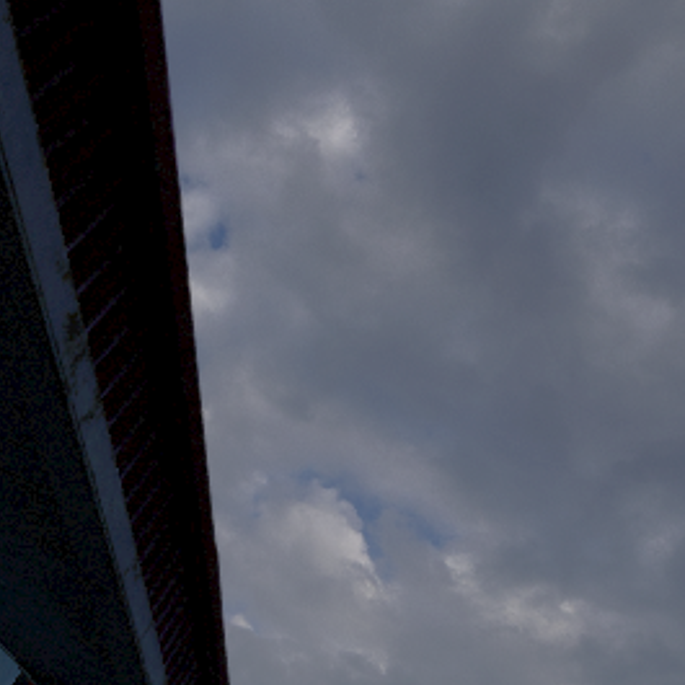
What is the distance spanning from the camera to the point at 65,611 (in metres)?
5.33

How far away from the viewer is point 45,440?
3276 millimetres

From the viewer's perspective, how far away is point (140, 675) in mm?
4626

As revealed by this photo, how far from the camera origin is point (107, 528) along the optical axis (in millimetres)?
3629

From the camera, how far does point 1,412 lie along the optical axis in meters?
3.90

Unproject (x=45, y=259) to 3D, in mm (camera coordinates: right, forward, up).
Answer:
(-999, 2687, 270)

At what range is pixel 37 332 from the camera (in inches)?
110

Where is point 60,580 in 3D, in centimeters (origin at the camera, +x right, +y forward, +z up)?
(-185, 500, -155)

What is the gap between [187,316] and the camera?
362 cm

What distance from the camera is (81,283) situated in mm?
2960

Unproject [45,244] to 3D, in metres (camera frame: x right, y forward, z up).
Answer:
(-0.99, 2.67, 0.32)

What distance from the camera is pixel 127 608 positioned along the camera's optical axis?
411cm
